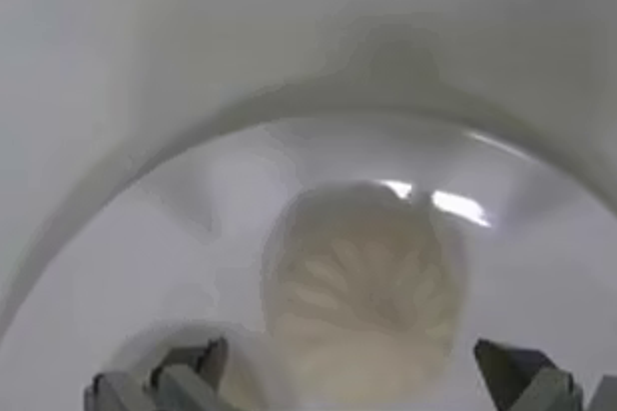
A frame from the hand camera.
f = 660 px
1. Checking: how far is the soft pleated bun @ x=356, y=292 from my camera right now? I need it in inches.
11.2 inches
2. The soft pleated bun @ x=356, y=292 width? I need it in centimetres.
8.8 centimetres
